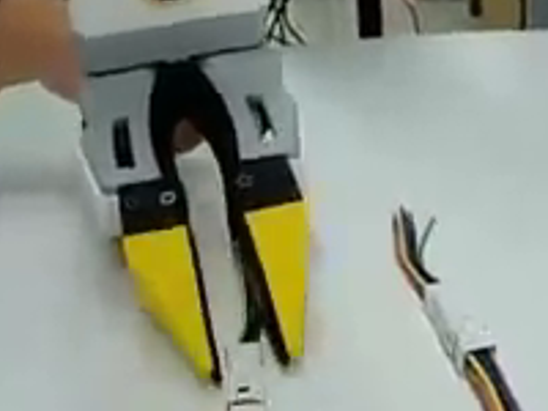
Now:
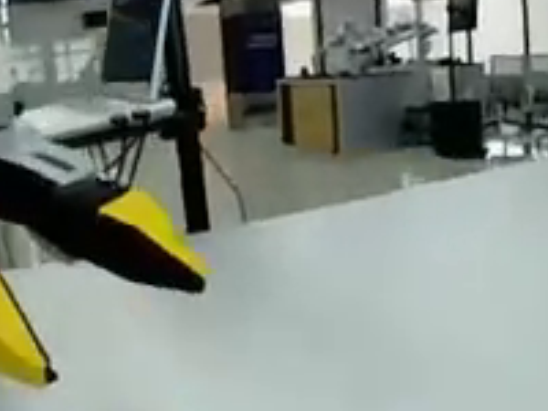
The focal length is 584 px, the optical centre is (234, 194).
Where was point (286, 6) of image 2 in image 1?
out of view
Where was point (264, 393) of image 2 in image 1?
[413, 156]
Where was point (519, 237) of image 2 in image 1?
out of view
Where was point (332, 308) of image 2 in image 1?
[498, 102]
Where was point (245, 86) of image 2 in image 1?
out of view
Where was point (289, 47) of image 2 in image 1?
out of view
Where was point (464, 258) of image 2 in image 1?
out of view
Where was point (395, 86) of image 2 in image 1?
out of view
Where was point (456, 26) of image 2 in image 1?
out of view
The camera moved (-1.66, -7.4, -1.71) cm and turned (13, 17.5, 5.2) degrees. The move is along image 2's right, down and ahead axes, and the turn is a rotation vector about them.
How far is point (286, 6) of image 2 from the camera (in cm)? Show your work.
In image 1: out of view, so can't triangulate
Estimated depth ~ 533.7 cm
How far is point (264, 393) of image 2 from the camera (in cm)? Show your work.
In image 1: (413, 156)
Lens distortion: too large to triangulate
Estimated depth ~ 34.0 cm
